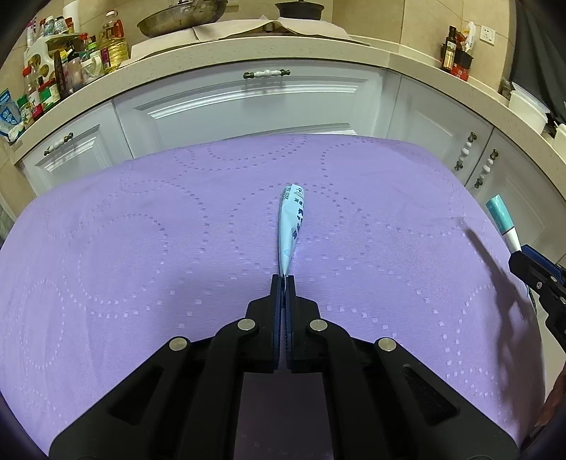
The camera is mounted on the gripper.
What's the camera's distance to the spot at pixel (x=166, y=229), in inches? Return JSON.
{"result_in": 6.1}
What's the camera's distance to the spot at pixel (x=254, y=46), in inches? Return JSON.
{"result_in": 14.8}
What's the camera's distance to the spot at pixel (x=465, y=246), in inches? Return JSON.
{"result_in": 5.7}
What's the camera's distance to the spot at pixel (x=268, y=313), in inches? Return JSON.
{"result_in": 3.5}
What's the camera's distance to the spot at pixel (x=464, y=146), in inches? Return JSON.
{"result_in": 15.5}
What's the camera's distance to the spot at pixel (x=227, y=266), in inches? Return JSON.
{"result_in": 5.4}
